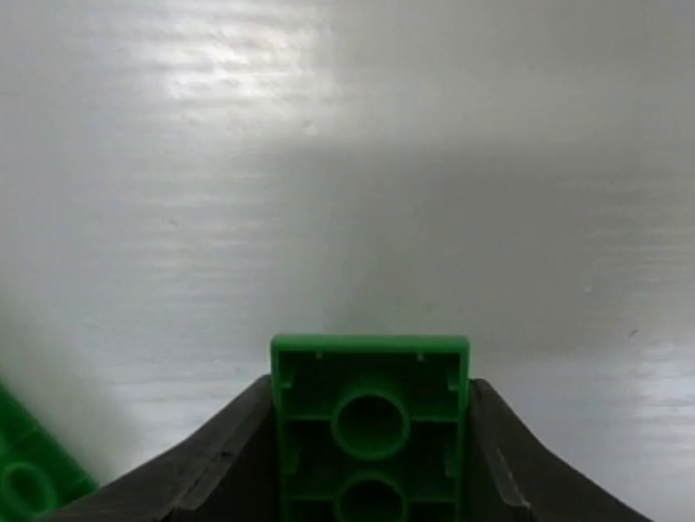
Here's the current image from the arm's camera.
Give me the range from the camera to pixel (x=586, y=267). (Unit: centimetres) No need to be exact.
16 cm
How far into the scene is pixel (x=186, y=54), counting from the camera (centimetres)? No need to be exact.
15 cm
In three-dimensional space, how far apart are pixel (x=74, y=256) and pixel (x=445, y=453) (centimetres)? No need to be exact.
9 cm
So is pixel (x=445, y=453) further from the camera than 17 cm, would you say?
no
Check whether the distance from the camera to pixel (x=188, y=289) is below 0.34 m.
yes
